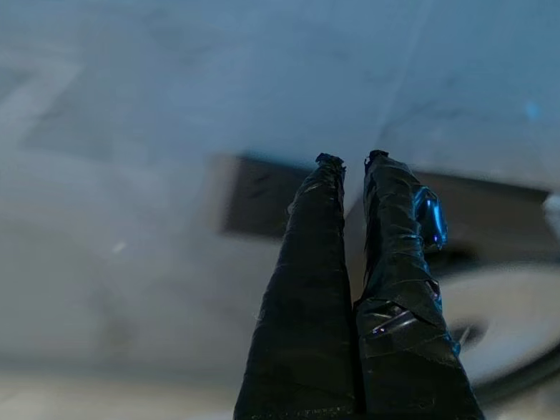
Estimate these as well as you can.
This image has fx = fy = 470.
The spot at (450, 163) is how far from the camera?
A) 1.00 m
B) 0.50 m
Answer:
B
Where along the depth axis is the lid at (551, 224), counting from the camera?
A) 0.13 m
B) 0.26 m
Answer:
B
what's the real distance the spot at (333, 13) to the spot at (450, 163)
A) 0.20 m
B) 0.06 m
C) 0.11 m
Answer:
A
I need to know which is nearer the camera, the spot at (386, 56) or the spot at (48, 294).
A) the spot at (48, 294)
B) the spot at (386, 56)
Answer:
B
Depth estimate for the spot at (46, 273), please.
A) 1.32 m
B) 0.81 m
C) 2.16 m
D) 0.49 m
Answer:
D
